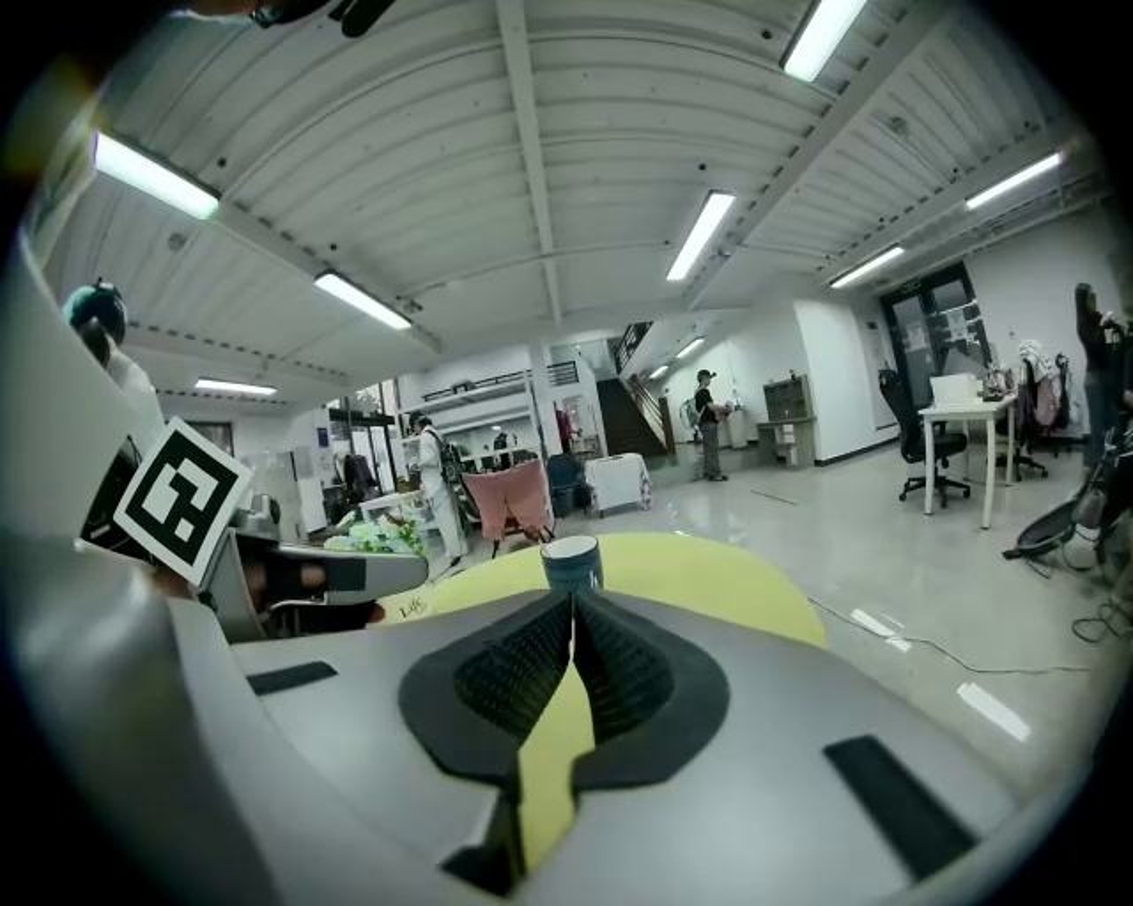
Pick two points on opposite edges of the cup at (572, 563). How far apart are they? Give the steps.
Physical span ≈ 7.4 cm
Opposite edges: (543, 566), (600, 561)
Apparent span = √((600 − 543)² + (566 − 561)²) = 57 px
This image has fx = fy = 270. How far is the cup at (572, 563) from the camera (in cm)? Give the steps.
Distance = focal length × physical span / apparent span = 270 × 7.4 / 57 = 35.1 cm
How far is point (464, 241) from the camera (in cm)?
209.7
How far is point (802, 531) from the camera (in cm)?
180.2
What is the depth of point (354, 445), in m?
5.910
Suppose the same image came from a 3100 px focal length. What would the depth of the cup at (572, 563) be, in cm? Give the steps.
Distance = focal length × physical span / apparent span = 3100 × 7.4 / 57 = 402.5 cm
